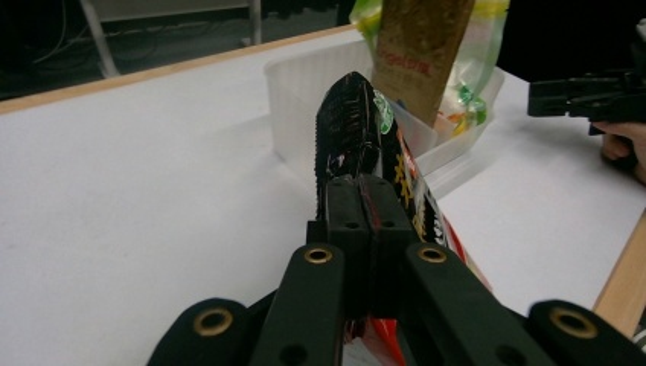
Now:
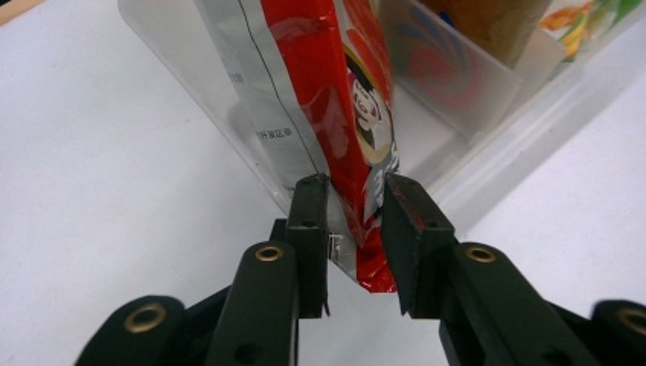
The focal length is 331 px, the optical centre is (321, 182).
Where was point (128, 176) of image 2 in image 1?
[212, 168]
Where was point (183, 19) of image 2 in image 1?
[249, 99]
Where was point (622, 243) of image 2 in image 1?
[495, 229]
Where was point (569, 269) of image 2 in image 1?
[469, 238]
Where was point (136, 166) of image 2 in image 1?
[217, 165]
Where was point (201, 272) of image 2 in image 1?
[260, 220]
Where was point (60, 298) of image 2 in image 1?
[164, 225]
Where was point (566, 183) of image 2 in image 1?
[466, 201]
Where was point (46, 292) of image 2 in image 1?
[154, 221]
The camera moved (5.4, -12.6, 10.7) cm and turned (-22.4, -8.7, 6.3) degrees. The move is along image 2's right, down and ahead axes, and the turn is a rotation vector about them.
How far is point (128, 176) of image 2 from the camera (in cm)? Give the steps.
In image 1: (212, 168)
Lens distortion: small
With the camera's turn undone = (212, 168) rotated by (22.4, 8.7, -6.3) degrees = (250, 43)
Parallax in y = 43 - 176 = -133 px
Pixels from centre = 43 - 182 = -139 px
Depth = (focal length * move down - pixels from centre * move ahead) / parallax = (331 * (-12.6) - (-139) * 10.7) / (-133) = (-4170.6 - (-1487.3)) / (-133) = -2683.3 / (-133) = 20.2 cm
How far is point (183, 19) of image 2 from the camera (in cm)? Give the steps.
In image 1: (249, 99)
Lens distortion: small
With the camera's turn undone = (249, 99) rotated by (22.4, 8.7, -6.3) degrees = (274, -50)
Parallax in x = 274 - 183 = 91 px
Pixels from centre = 274 - 321 = -47 px
Depth = (focal length * move right - pixels from centre * move ahead) / parallax = (331 * 5.4 - (-47) * 10.7) / 91 = (1787.4 - (-502.9)) / 91 = 2290.3 / 91 = 25.2 cm
